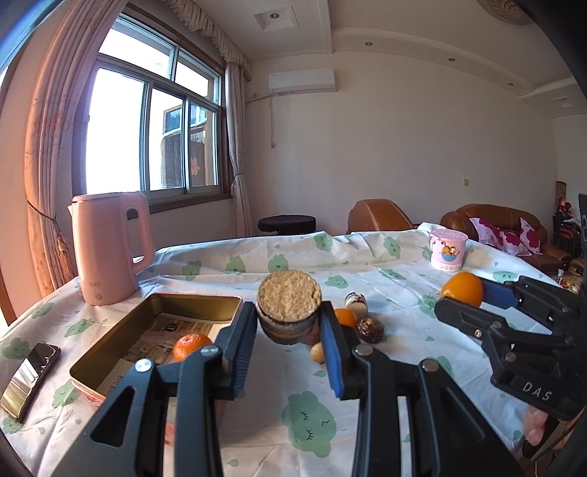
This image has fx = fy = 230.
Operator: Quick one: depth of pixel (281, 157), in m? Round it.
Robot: 2.5 m
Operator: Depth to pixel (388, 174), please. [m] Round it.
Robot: 2.3 m
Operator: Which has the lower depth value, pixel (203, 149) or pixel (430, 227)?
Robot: pixel (430, 227)
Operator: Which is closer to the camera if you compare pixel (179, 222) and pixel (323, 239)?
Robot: pixel (323, 239)
